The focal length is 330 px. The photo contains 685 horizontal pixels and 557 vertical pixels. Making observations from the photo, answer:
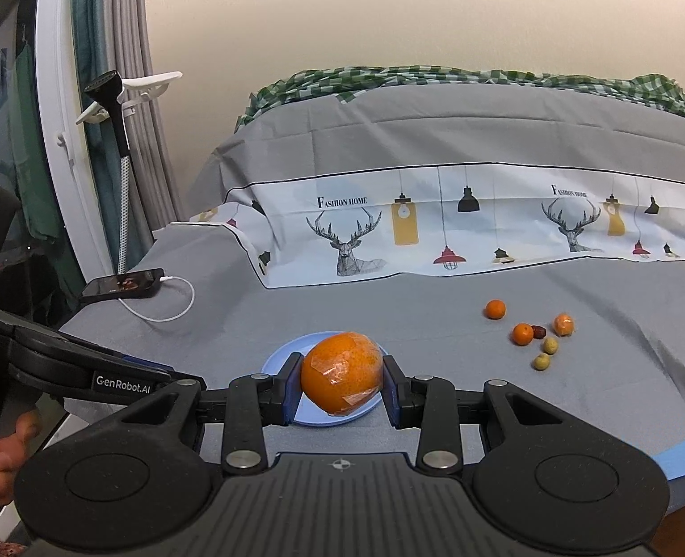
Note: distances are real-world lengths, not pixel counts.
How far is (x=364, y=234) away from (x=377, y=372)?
2.442ft

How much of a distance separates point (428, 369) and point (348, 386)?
0.407 metres

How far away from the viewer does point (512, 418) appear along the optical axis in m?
0.068

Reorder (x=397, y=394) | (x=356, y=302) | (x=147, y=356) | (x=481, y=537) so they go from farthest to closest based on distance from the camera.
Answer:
(x=356, y=302), (x=147, y=356), (x=397, y=394), (x=481, y=537)

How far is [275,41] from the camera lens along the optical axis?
861 mm

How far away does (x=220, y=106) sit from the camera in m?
0.989

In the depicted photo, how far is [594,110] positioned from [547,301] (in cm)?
59.3

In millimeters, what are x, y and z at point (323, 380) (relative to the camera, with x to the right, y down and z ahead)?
(-7, 39, 124)

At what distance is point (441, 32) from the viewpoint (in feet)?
2.530

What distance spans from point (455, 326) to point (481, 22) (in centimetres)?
90.4

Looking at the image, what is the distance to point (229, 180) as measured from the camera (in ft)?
2.966

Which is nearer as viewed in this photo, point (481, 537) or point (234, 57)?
point (481, 537)

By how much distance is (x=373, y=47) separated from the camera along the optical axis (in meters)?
0.829

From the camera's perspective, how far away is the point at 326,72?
859 millimetres

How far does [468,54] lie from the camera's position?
78.6 centimetres

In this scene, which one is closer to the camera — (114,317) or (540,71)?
(114,317)

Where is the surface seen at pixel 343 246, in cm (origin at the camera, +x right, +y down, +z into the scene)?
(0.2, -8.1, 85.6)

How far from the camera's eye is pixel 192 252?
2.028 feet

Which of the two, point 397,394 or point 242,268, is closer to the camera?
point 397,394

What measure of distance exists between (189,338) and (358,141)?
61.6 centimetres

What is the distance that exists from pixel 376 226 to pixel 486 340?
0.431m

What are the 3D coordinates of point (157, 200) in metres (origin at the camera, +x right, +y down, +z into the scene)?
(-0.672, -0.283, 1.061)

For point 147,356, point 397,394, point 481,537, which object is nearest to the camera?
point 481,537
